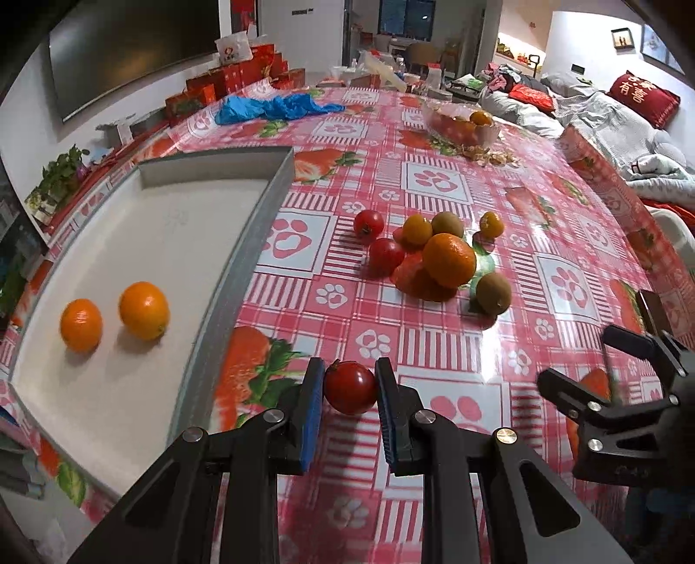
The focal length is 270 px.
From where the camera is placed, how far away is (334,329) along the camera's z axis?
15.7cm

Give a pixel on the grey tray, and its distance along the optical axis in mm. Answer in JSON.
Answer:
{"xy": [264, 204], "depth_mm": 173}

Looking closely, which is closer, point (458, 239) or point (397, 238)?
point (458, 239)

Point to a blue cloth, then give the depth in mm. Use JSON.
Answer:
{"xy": [277, 108], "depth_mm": 376}

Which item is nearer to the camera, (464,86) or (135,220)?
(135,220)

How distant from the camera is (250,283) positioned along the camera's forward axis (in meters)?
0.17

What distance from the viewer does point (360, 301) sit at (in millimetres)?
169

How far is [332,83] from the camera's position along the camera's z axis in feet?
2.27

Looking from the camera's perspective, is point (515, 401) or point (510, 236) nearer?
point (515, 401)

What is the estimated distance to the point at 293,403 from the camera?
0.09 metres

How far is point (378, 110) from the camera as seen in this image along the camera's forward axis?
0.41 m

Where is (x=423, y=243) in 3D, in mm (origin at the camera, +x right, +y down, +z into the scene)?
(55, -40, 193)

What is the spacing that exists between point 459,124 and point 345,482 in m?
0.40

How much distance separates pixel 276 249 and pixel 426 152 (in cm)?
24.9

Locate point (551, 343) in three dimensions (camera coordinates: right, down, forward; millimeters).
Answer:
(147, 34, 154)

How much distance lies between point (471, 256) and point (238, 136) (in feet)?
1.23

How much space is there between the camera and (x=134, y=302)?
0.12 m

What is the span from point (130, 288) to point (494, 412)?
0.754ft

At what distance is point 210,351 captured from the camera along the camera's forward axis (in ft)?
0.38

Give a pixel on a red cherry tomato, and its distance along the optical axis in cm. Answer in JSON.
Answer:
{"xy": [350, 387], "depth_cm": 10.8}
